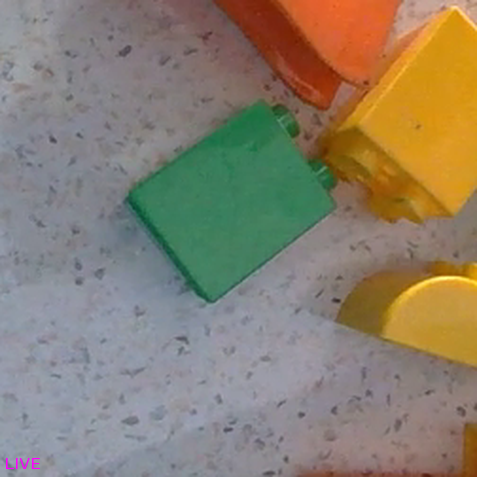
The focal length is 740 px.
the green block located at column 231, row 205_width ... 39 millimetres.
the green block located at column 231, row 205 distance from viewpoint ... 170 millimetres.
